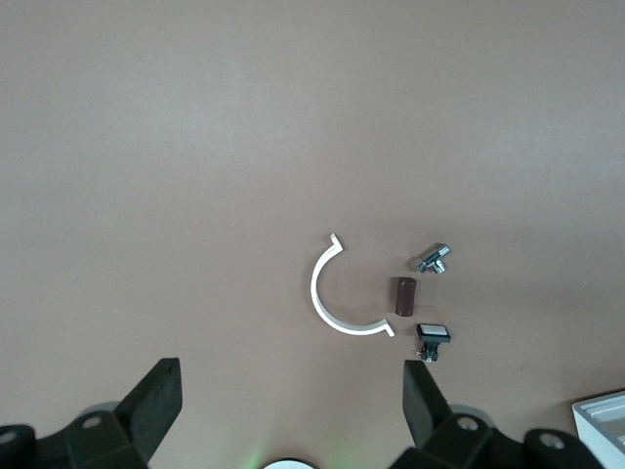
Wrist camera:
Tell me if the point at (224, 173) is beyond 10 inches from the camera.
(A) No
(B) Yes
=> B
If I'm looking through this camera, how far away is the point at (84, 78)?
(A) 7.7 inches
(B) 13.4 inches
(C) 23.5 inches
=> C
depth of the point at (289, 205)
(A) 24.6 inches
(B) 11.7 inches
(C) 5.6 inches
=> A
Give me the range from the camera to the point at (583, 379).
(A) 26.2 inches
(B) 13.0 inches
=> A
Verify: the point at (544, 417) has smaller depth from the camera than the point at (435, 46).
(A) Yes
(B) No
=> B
